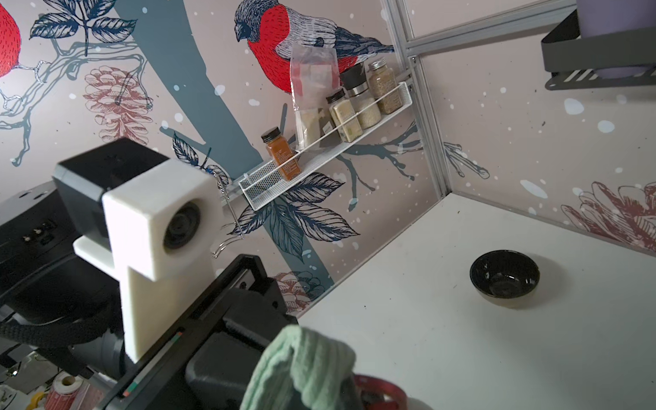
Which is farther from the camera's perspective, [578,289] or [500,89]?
[500,89]

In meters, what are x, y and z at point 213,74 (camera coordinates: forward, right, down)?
(0.625, -0.247, -0.261)

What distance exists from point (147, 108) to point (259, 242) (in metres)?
0.380

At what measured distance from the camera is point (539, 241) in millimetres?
650

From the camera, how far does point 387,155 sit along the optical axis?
86.5 cm

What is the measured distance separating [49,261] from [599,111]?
761 millimetres

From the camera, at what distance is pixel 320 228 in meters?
0.837

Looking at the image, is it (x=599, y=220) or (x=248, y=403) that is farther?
(x=599, y=220)

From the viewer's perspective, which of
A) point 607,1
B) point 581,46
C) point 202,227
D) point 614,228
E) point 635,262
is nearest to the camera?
point 202,227

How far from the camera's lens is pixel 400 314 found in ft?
2.152

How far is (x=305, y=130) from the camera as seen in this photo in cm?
62.8

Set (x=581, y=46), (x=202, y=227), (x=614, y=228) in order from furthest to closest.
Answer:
(x=614, y=228) → (x=581, y=46) → (x=202, y=227)

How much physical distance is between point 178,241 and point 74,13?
65.0cm

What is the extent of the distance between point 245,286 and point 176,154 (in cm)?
56.6

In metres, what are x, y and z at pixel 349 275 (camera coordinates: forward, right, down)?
(0.828, 0.061, 0.188)

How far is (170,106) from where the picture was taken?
0.607 meters

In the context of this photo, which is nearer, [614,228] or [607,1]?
[607,1]

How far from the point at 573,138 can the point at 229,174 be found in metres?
0.730

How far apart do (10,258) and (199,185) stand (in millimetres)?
117

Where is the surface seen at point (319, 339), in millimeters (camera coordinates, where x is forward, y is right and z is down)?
(79, -3, 35)

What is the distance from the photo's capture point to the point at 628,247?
56.2 centimetres

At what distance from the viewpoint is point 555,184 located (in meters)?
0.666

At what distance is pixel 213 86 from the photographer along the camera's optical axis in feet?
2.068
